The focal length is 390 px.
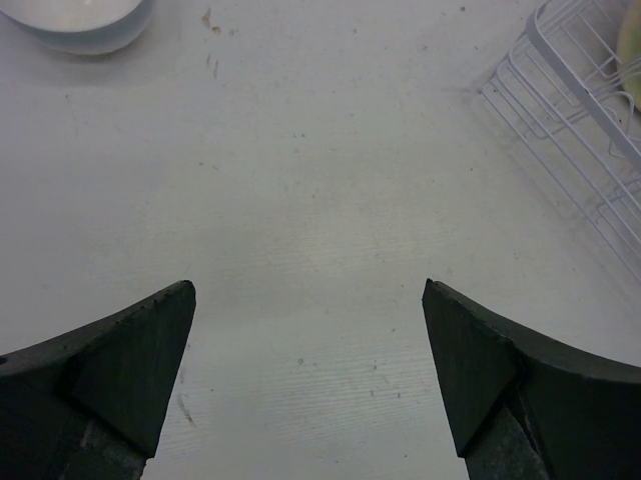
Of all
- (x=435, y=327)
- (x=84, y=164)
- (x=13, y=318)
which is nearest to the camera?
(x=435, y=327)

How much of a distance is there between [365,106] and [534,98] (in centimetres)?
19.2

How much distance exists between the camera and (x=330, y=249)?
34.6 cm

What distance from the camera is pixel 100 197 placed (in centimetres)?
31.7

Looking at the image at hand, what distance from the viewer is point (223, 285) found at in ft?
1.066

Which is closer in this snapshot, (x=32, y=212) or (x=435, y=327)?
(x=435, y=327)

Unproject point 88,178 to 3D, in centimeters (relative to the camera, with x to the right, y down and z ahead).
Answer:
(-19.6, -5.3, 31.8)

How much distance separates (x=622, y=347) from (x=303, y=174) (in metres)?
0.360

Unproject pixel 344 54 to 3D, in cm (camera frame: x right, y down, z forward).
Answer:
(1.7, -18.4, 37.9)

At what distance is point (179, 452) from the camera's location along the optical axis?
0.984 feet

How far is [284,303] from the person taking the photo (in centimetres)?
33.2

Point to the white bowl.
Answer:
[75, 21]

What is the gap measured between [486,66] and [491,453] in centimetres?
41.9

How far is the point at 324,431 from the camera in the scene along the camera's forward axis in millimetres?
322

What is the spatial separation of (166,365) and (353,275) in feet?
0.773

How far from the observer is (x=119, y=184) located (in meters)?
0.322

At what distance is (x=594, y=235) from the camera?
0.401 metres

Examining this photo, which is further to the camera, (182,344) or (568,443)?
(182,344)
